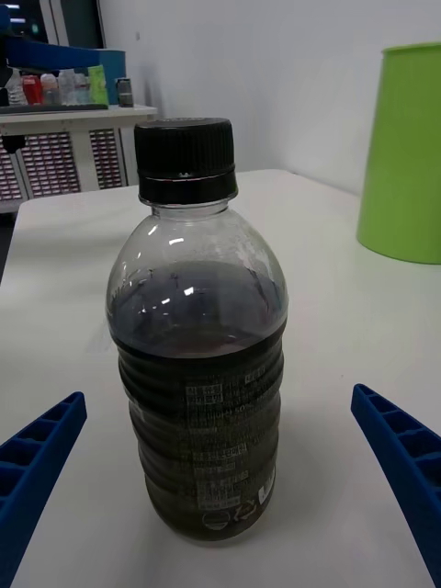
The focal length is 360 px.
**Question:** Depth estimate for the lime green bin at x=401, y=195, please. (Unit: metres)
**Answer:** 0.409 m from the camera.

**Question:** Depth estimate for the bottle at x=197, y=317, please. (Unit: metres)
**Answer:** 0.111 m from the camera.

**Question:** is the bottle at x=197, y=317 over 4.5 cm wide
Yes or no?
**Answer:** Yes.

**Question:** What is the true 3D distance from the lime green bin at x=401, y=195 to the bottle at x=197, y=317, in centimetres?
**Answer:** Looks like 38.8 cm.

